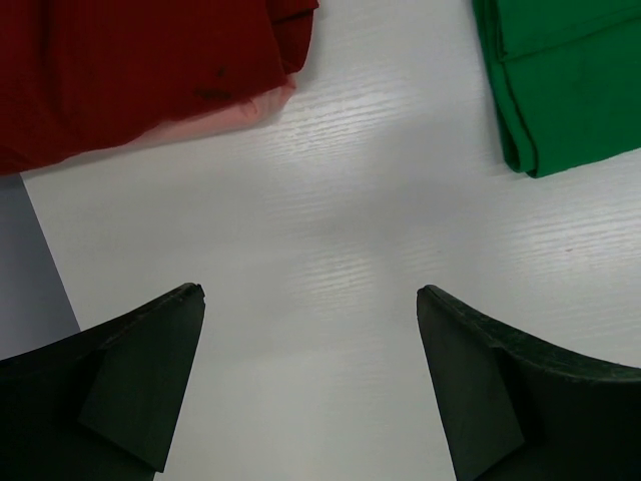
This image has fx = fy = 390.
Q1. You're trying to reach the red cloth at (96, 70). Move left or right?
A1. Left

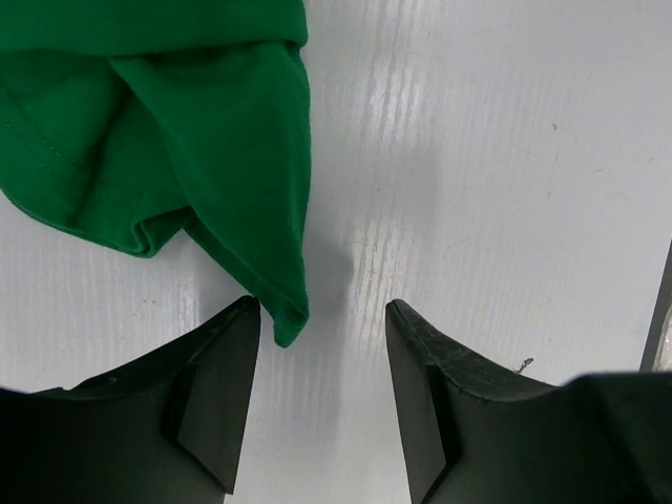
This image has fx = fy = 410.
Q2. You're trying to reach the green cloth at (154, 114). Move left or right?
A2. Left

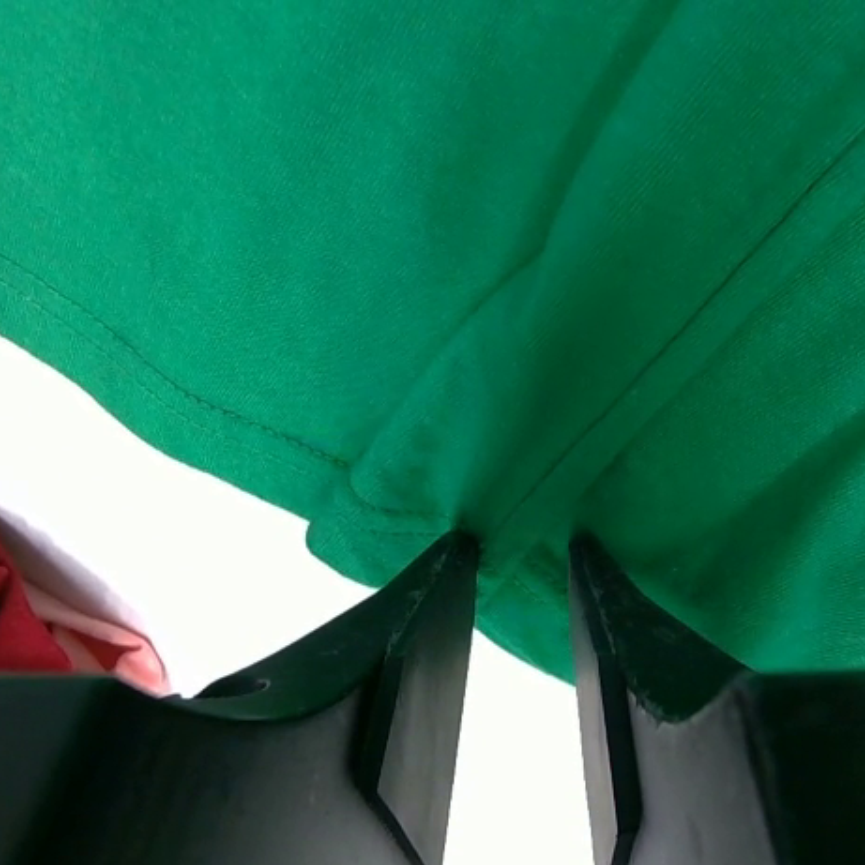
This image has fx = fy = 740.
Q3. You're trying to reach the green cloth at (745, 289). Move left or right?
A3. Right

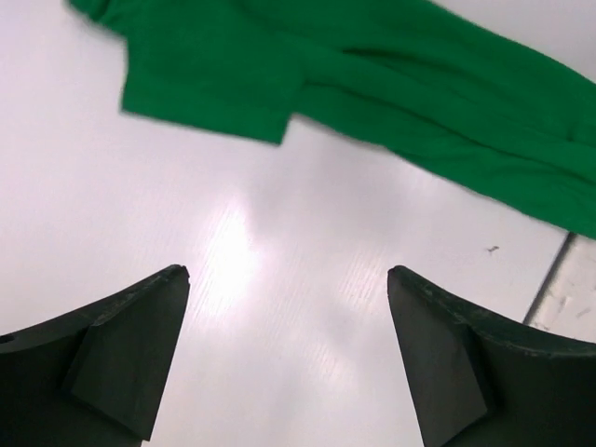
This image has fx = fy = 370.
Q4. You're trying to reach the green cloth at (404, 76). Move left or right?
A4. Right

